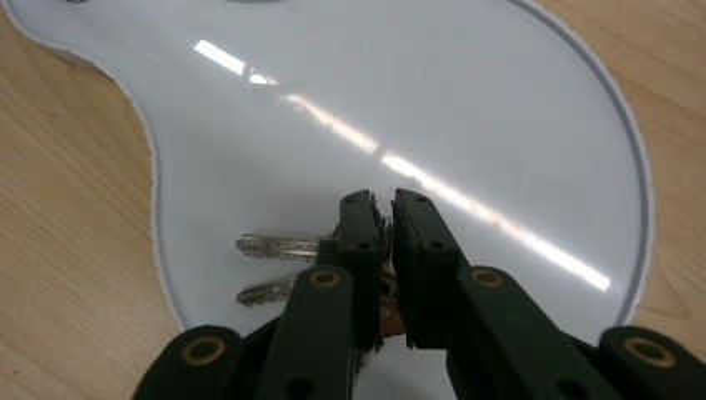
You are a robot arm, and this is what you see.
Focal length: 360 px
Give a pixel on a white tray, and its distance along the optical axis in inches.
Answer:
(465, 100), 5 in
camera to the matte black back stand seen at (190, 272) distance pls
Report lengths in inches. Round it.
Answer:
no matte black back stand in this image
